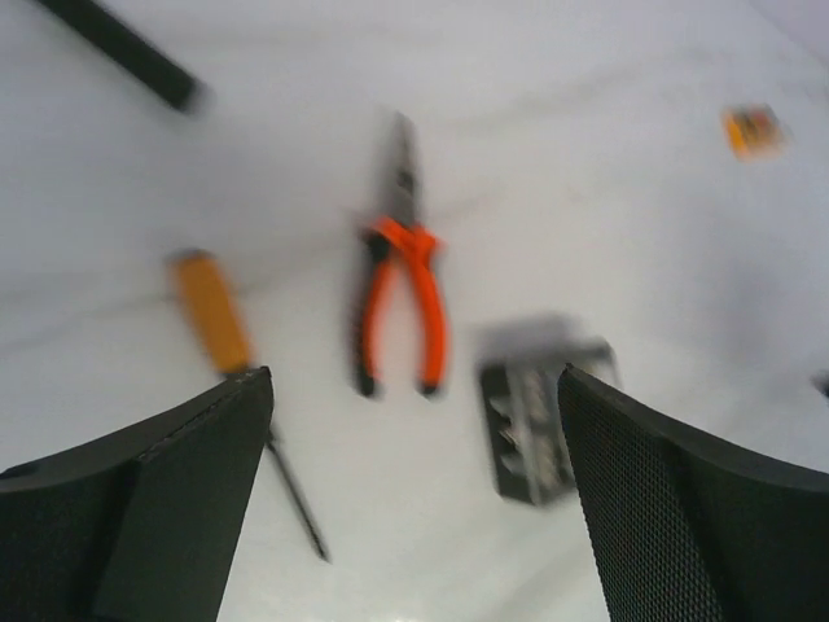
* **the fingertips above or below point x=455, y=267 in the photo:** below
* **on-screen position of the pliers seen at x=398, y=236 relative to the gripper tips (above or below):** above
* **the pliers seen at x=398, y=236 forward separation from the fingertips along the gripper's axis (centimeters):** 13
